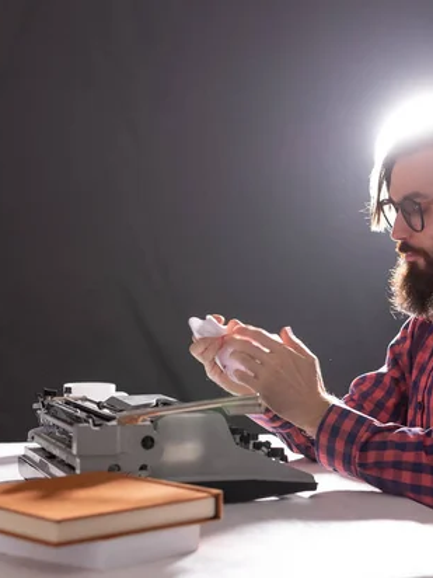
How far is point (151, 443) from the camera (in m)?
1.15
